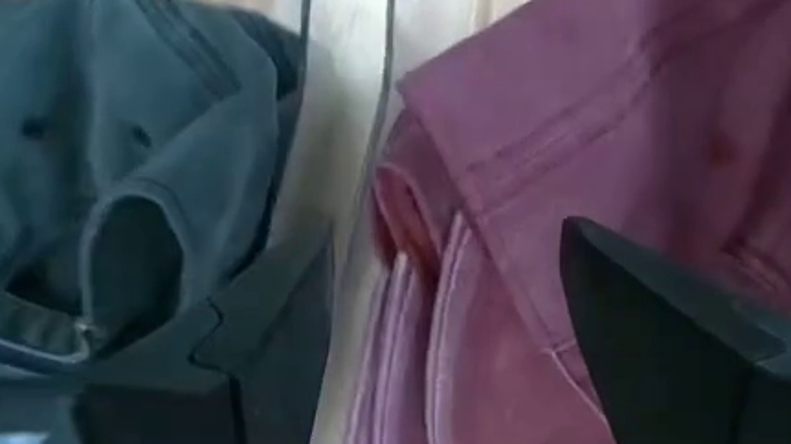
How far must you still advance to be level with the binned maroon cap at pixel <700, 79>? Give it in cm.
5.7 cm

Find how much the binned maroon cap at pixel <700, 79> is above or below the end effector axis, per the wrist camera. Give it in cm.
up: 1.8 cm

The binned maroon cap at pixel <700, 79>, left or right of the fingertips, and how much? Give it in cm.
right: 6.7 cm

